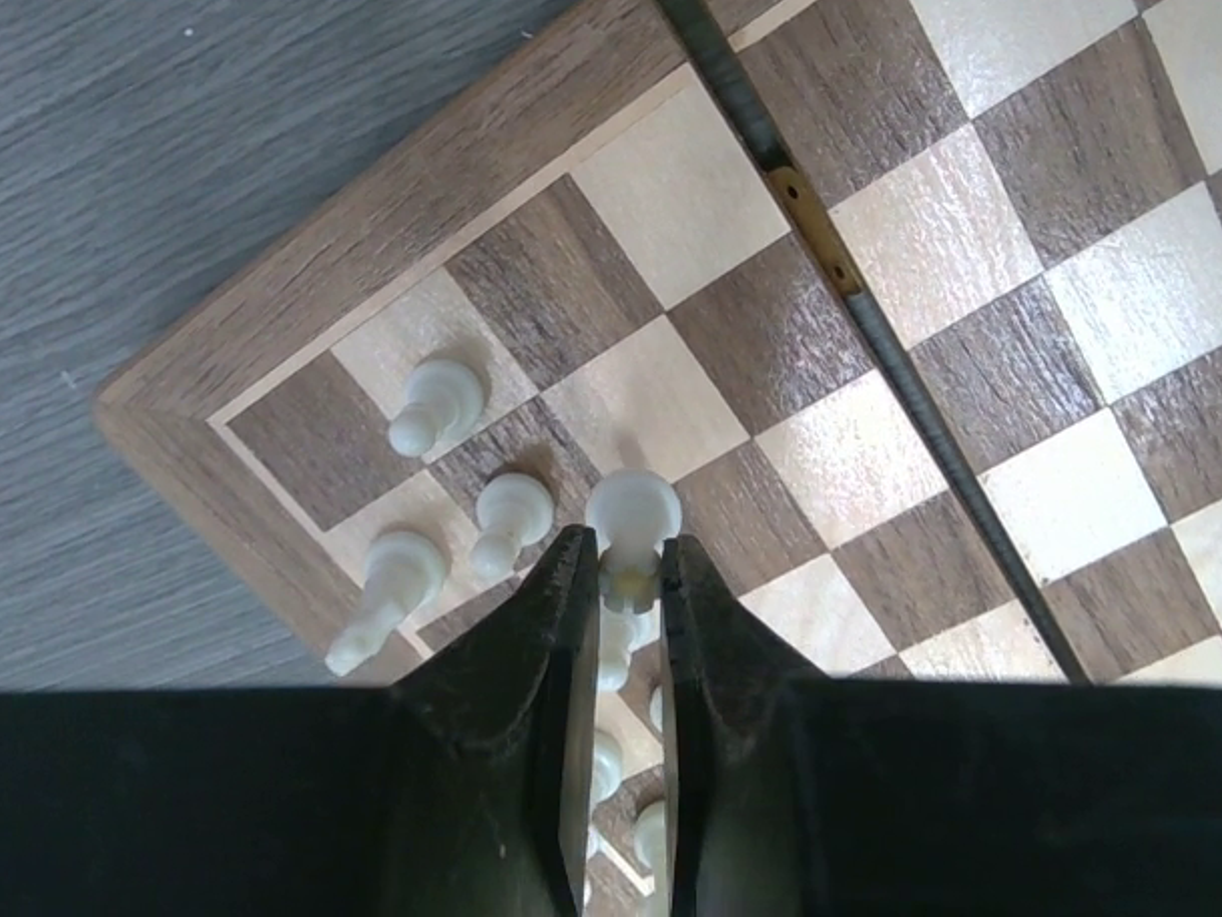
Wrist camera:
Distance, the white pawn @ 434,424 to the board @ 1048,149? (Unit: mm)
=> 120 mm
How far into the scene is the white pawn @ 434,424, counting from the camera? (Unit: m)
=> 0.166 m
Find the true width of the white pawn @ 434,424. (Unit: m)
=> 0.014 m
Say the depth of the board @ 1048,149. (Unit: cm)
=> 14.8 cm
